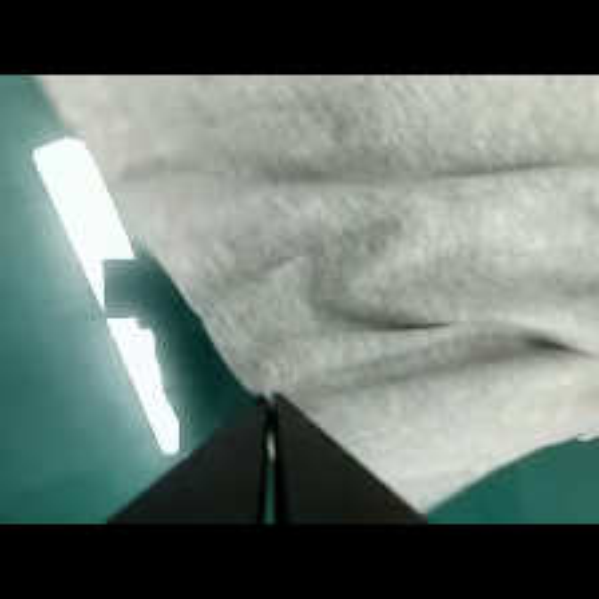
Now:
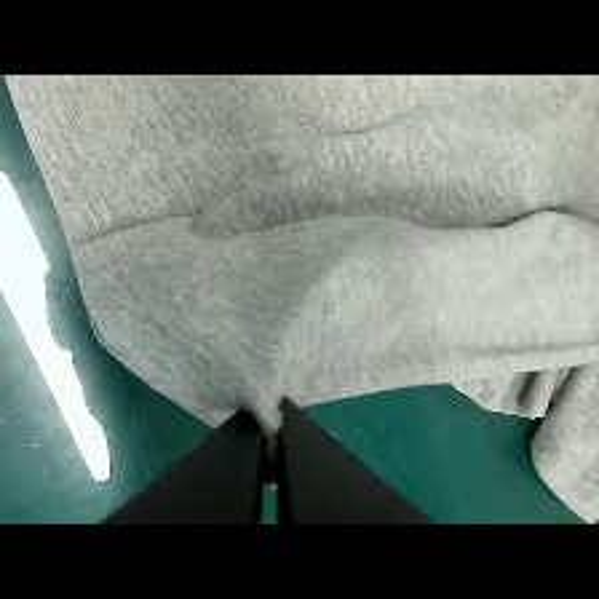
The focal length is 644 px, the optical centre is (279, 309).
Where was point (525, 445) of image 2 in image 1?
out of view
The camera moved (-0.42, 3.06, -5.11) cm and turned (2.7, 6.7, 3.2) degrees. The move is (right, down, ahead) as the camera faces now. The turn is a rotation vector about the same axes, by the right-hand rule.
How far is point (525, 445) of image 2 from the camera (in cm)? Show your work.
Same point in image 1: out of view, so can't triangulate
Depth: about 33.7 cm
